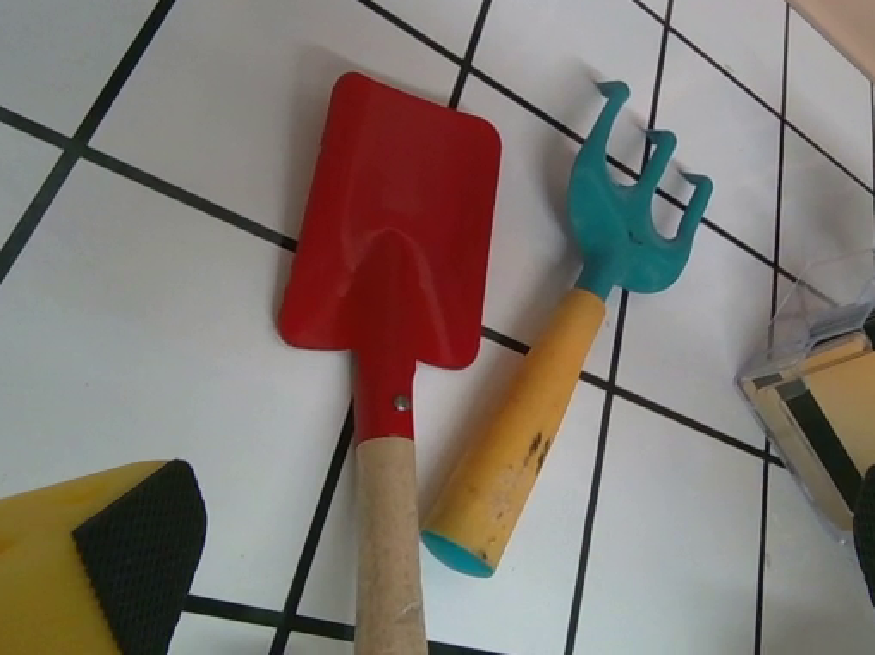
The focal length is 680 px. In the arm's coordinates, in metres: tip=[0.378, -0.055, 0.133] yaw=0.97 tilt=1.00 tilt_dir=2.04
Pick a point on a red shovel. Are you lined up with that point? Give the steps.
Red shovel: at (391, 263)
Spot straight below the gripper: (259, 498)
Error right in the picture ≈ 0.027 m
Error up in the picture ≈ 0.071 m
Picture right, in the arm's axes = (cos(yaw), sin(yaw)) = (cos(0.97), sin(0.97)) = (0.565, 0.825)
Picture up, in the arm's axes = (-sin(yaw), cos(yaw)) = (-0.825, 0.565)
Move = error right × picture right + error up × picture up = 0.027 × (0.565, 0.825) + 0.071 × (-0.825, 0.565) = (-0.043, 0.062) m
Goal = tip + move = (0.378, -0.055) + (-0.043, 0.062) = (0.335, 0.007) m
Length of the move = √((-0.043)² + 0.062²) = 0.075 m
Lined up (within 0.02 m)? 0.075 ≥ 0.02, so no
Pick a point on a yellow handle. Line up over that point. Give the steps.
Yellow handle: at (475, 516)
Spot straight below the gripper: (259, 498)
Error right in the picture ≈ 0.055 m
Error up in the picture ≈ -0.005 m
Picture right, in the arm's axes = (cos(yaw), sin(yaw)) = (cos(0.97), sin(0.97)) = (0.565, 0.825)
Picture up, in the arm's axes = (-sin(yaw), cos(yaw)) = (-0.825, 0.565)
Move = error right × picture right + error up × picture up = 0.055 × (0.565, 0.825) + (-0.005) × (-0.825, 0.565) = (0.035, 0.043) m
Goal = tip + move = (0.378, -0.055) + (0.035, 0.043) = (0.413, -0.012) m
Length of the move = √(0.035² + 0.043²) = 0.055 m
Lined up before the move (within 0.02 m)? 0.055 ≥ 0.02, so no
